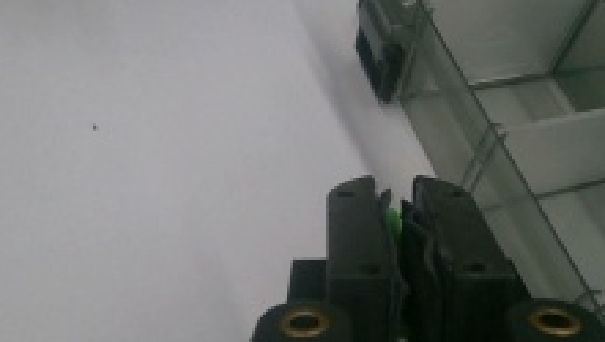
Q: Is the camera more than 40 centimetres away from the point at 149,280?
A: no
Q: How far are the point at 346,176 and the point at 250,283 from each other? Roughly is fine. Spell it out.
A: five centimetres
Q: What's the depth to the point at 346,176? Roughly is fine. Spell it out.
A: nineteen centimetres
